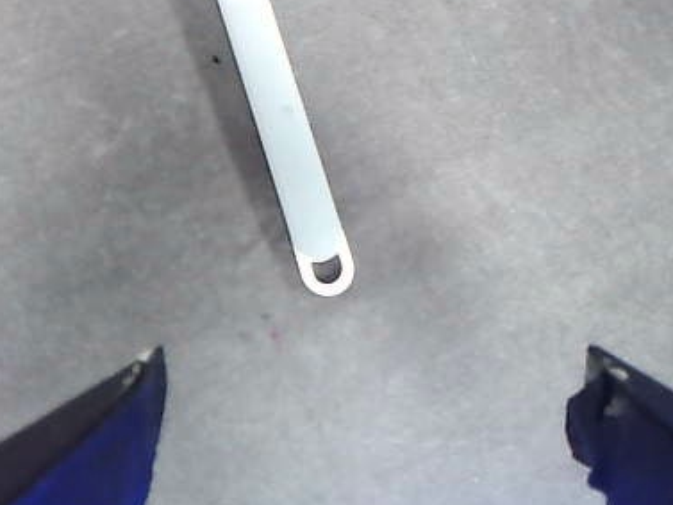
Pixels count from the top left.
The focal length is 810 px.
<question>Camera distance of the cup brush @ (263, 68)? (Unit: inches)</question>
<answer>11.7in</answer>
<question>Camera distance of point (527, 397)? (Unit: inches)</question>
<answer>11.4in</answer>
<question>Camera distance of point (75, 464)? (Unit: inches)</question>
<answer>3.3in</answer>
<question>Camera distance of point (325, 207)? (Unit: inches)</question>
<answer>11.7in</answer>
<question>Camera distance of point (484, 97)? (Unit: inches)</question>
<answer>12.6in</answer>
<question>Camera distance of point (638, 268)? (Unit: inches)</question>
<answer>12.1in</answer>
